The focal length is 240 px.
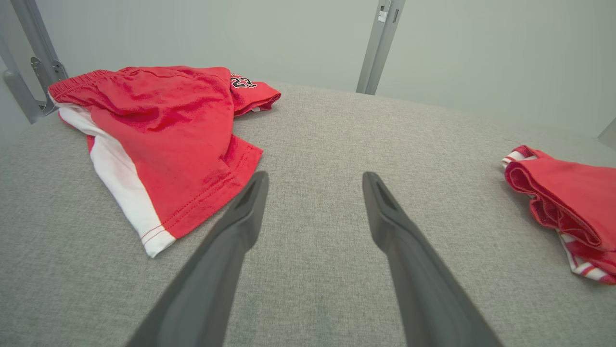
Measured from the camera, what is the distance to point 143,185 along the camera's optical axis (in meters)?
0.197

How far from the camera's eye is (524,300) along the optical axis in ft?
0.575

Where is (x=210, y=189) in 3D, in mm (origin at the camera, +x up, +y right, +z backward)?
(-20, -81, -193)

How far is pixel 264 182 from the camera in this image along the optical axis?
96 mm

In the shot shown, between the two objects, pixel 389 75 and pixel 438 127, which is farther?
pixel 389 75

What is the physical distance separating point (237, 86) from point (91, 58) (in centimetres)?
75.5

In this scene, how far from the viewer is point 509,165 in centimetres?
25.4

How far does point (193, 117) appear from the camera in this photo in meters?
0.271

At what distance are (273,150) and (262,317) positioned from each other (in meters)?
0.162

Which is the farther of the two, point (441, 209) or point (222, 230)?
point (441, 209)

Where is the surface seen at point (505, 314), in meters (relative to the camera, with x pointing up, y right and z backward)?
(-0.113, 0.149, -0.167)

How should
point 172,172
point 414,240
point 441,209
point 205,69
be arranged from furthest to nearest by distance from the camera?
1. point 205,69
2. point 441,209
3. point 172,172
4. point 414,240

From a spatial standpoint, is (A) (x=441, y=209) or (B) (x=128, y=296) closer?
(B) (x=128, y=296)

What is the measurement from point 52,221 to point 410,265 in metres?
0.253

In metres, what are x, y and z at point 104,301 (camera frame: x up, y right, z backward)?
(-0.087, -0.129, -0.142)

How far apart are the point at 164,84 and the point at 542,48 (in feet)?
3.358

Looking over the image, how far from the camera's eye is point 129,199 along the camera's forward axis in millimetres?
181

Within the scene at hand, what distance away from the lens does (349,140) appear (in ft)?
0.975

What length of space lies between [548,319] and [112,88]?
0.498 meters

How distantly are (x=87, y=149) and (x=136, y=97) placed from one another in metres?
0.087

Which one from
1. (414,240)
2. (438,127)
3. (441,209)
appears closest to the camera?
(414,240)

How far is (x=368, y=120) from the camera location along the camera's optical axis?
0.348 m

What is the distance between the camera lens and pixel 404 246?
0.231 ft
